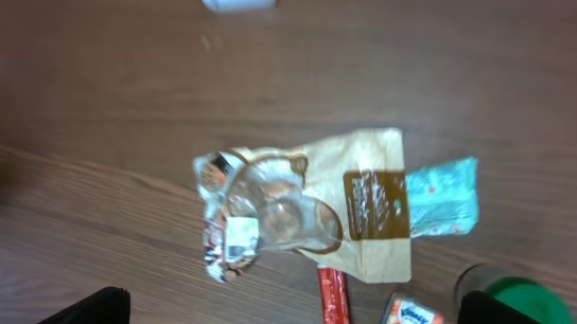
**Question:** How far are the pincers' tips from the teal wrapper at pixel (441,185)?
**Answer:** Roughly 0.287 m.

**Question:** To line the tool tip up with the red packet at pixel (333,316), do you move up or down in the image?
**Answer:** Down in the wrist-cam view.

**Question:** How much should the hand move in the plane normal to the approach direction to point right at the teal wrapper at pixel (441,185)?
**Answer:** You'd move 0.143 m right and 0.075 m down.

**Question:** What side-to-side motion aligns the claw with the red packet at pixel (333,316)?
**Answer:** About 0.039 m right, I think.

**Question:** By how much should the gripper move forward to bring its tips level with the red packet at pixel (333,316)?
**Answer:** It's 0.203 m.

